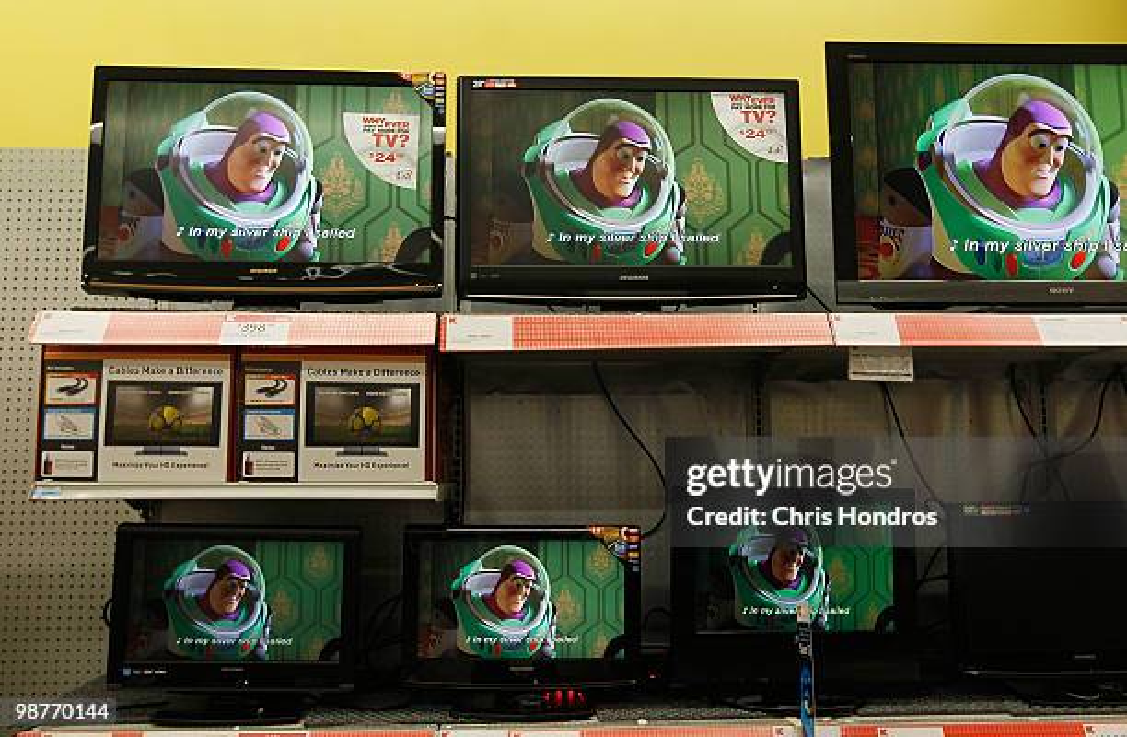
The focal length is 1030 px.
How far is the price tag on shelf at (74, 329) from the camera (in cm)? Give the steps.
Edges: (31, 326), (106, 328)
Physical size ≈ 11.9 cm
Size in pixels = sqrt((106 - 31)^2 + (328 - 326)^2) = 75 px
Depth = focal length * physical size / size in pixels = 1030 * 11.9 / 75 = 163.4 cm
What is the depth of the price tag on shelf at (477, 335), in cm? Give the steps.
Edges: (443, 333), (513, 333)
Physical size ≈ 11.3 cm
Size in pixels = 513 - 443 = 70 px
Depth = focal length * physical size / size in pixels = 1030 * 11.3 / 70 = 166.3 cm
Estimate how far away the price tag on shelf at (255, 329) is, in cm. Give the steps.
Edges: (221, 329), (290, 329)
Physical size ≈ 10.9 cm
Size in pixels = 290 - 221 = 69 px
Depth = focal length * physical size / size in pixels = 1030 * 10.9 / 69 = 162.7 cm
